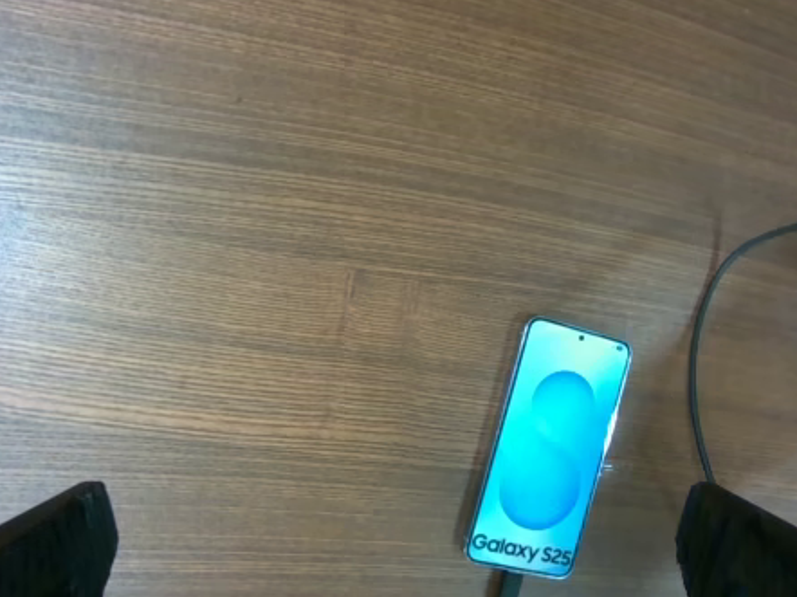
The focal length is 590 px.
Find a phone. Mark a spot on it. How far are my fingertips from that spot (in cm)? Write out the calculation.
Where the fingertips would meet: at (397, 513), depth ≈ 9.5 cm
Phone: at (568, 379), depth ≈ 34.1 cm
Forward = object depth − fingertip depth = 34.1 − 9.5 = 24.6 cm
Right of the fingertips ≈ 9.7 cm
Down from the fingertips ≈ 0.9 cm
Total distance = √(forward² + right² + down²) = √(24.6² + 9.7² + 0.9²) = 26.5 cm
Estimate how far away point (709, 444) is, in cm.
37.7
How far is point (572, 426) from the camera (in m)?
0.342
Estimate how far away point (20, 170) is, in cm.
27.9
